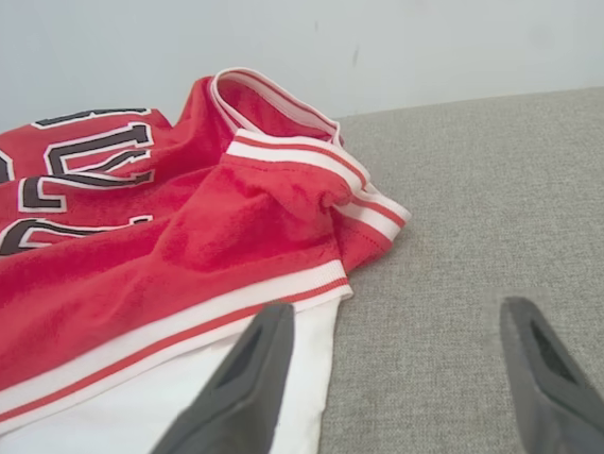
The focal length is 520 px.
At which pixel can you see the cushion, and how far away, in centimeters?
(585,229), 19.7 centimeters

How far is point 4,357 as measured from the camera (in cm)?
19.1

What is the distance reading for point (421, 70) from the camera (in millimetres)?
519

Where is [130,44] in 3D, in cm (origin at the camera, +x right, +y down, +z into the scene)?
(-16.2, -17.6, 55.9)

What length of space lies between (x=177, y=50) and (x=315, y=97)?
0.138m

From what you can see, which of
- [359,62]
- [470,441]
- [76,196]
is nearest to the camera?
[470,441]

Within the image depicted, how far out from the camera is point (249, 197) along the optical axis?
8.00 inches

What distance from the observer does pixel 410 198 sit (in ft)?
0.802

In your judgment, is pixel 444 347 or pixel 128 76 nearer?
pixel 444 347

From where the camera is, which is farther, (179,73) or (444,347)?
(179,73)

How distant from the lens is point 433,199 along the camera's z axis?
240 millimetres

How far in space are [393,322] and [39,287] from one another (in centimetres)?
12.8

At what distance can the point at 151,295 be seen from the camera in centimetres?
18.9

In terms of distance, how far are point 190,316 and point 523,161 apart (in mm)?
173

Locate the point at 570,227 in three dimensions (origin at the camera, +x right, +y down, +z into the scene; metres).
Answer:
(0.110, -0.001, 0.200)

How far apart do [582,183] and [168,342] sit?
0.187m

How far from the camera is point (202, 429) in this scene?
0.257 ft

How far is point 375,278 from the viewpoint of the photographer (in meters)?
0.204
